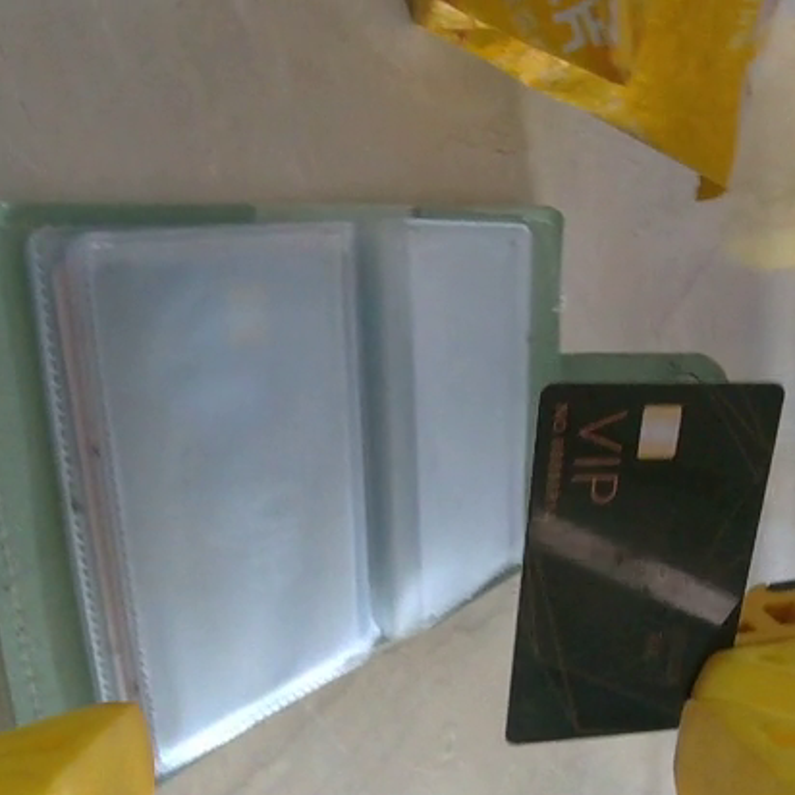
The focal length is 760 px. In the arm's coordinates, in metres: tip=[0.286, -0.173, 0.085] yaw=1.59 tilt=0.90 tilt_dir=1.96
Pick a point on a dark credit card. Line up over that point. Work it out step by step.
Dark credit card: at (639, 560)
Where the gripper would land: (154, 627)
Error right in the picture ≈ 0.088 m
Error up in the picture ≈ -0.001 m
Picture right, in the arm's axes = (cos(yaw), sin(yaw)) = (cos(1.59), sin(1.59)) = (-0.019, 1.000)
Picture up, in the arm's axes = (-sin(yaw), cos(yaw)) = (-1.000, -0.019)
Move = error right × picture right + error up × picture up = 0.088 × (-0.019, 1.000) + (-0.001) × (-1.000, -0.019) = (-0.001, 0.088) m
New position = tip + move = (0.286, -0.173) + (-0.001, 0.088) = (0.285, -0.085) m
Length of the move = √((-0.001)² + 0.088²) = 0.088 m
Lined up to begin with (within 0.02 m)? 0.088 ≥ 0.02, so no
